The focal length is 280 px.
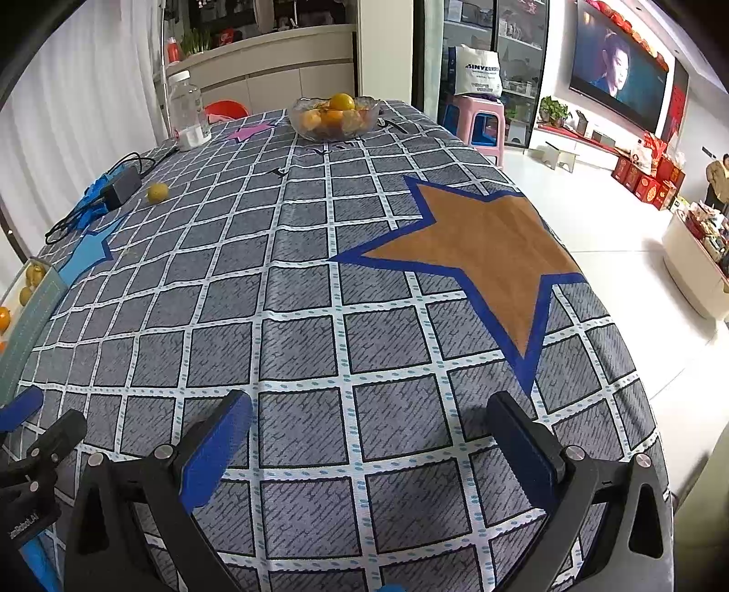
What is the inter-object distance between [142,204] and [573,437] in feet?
1.506

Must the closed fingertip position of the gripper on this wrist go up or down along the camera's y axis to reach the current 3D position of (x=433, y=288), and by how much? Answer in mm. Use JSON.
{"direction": "up", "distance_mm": 49}

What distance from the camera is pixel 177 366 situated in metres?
0.123

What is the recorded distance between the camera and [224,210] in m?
0.215

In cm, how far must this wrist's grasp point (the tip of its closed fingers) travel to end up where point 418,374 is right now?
2.4

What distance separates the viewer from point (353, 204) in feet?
0.682

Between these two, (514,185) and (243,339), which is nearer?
(243,339)

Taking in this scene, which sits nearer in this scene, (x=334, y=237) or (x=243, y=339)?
(x=243, y=339)

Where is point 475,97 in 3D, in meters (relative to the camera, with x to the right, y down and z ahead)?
(0.608, -1.211, 1.165)

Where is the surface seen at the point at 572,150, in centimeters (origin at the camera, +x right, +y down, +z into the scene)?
(180.4, -141.2, 167.6)

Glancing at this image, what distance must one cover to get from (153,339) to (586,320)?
256mm

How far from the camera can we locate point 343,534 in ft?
0.265

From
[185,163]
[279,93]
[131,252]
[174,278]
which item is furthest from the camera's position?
[279,93]

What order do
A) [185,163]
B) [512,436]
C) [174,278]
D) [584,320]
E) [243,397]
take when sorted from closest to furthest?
[512,436] < [243,397] < [584,320] < [174,278] < [185,163]

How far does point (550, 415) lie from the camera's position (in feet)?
0.338

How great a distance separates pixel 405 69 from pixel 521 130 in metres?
1.179

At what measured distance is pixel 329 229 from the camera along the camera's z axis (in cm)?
18.8

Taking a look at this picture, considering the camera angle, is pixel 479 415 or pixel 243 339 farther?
pixel 243 339

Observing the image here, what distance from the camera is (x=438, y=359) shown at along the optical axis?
12.6cm

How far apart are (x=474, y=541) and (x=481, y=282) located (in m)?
0.133

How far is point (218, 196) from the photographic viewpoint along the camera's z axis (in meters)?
0.235

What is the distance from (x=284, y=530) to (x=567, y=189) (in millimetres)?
2148

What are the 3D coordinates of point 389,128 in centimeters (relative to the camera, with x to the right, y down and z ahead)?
(3.0, -25.2, 32.8)

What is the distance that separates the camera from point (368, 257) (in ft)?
0.555

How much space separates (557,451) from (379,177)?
243 mm

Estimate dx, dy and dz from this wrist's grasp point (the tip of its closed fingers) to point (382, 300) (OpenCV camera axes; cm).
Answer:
(0.7, -4.2, 1.9)

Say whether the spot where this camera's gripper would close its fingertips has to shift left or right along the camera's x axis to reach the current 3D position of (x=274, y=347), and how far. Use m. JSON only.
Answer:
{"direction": "left", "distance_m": 0.046}
